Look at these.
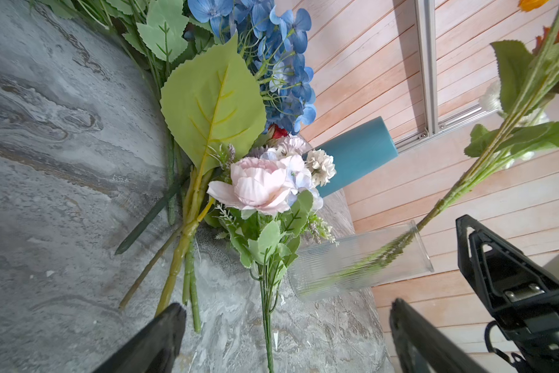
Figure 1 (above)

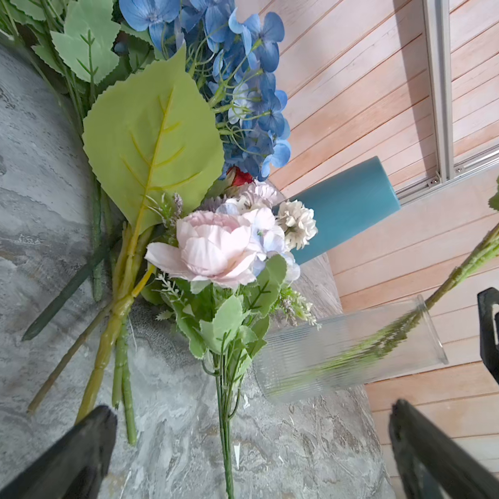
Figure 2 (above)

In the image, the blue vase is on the right.
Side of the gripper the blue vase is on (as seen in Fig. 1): right
